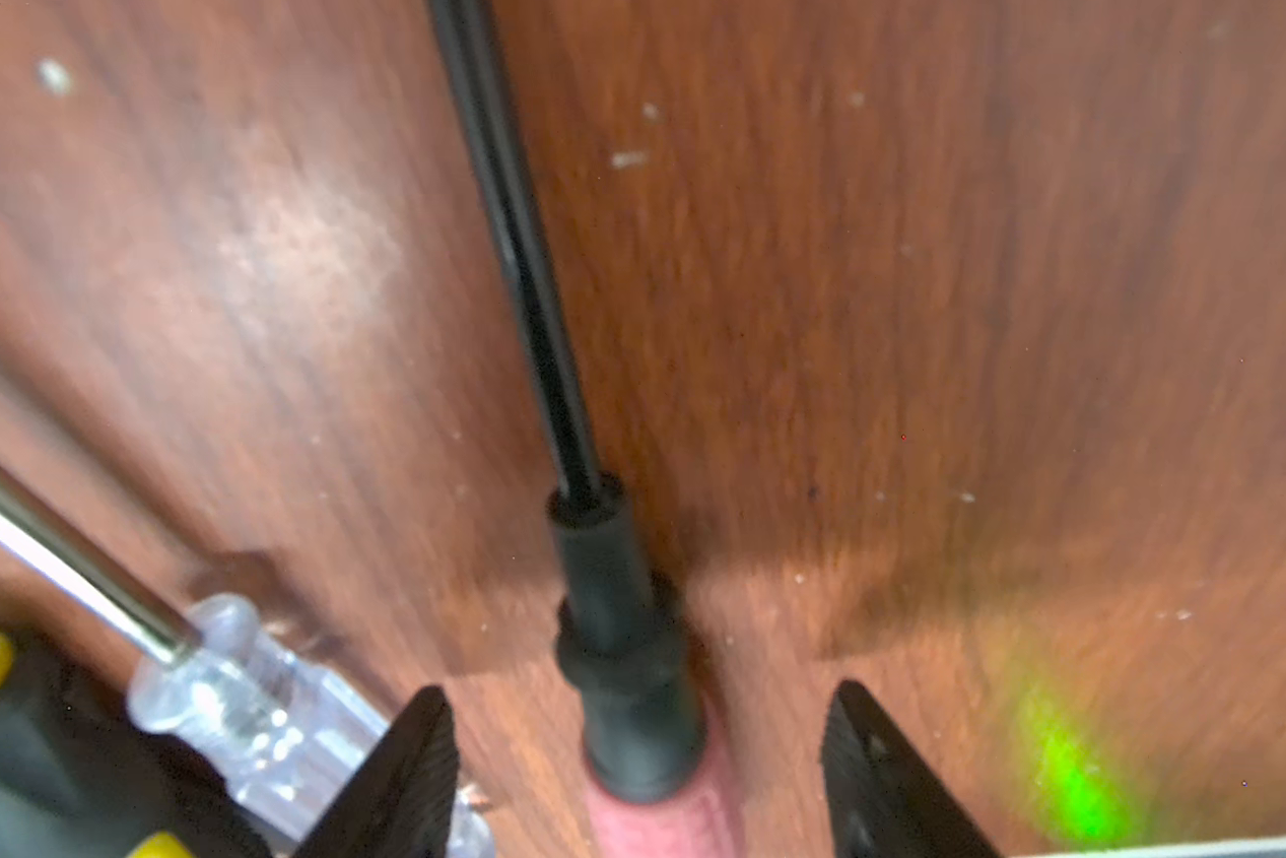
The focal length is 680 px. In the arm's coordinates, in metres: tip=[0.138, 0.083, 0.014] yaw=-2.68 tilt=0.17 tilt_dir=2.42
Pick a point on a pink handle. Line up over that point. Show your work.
Pink handle: at (671, 846)
Going straight down, the gripper lands at: (660, 732)
Error right in the image ≈ 0.001 m
Error up in the image ≈ -0.009 m
Image right, in the arm's axes = (cos(yaw), sin(yaw)) = (cos(-2.68), sin(-2.68)) = (-0.895, -0.445)
Image up, in the arm's axes = (-sin(yaw), cos(yaw)) = (0.445, -0.895)
Move = error right · image right + error up · image up = 0.001 · (-0.895, -0.445) + (-0.009) · (0.445, -0.895) = (-0.005, 0.008) m
Target = tip + move = (0.138, 0.083) + (-0.005, 0.008) = (0.133, 0.091) m
Length of the move = √((-0.005)² + 0.008²) = 0.009 m
Lined up before the move (within 0.02 m)? 0.009 < 0.02, so yes
